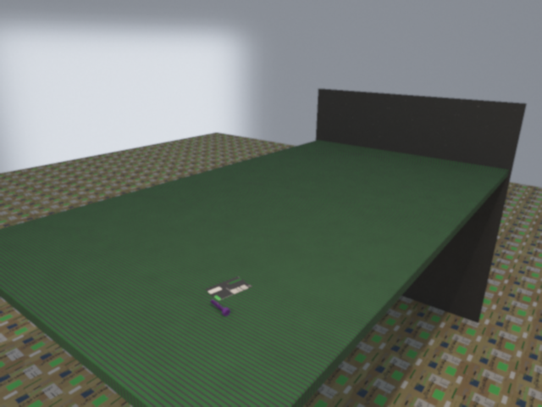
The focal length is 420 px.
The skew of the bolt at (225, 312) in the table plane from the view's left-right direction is 49 degrees.
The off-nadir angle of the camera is 70 degrees.
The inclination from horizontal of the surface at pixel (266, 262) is 0 degrees.
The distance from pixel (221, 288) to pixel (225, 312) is 4 inches.
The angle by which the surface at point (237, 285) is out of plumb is 90 degrees.
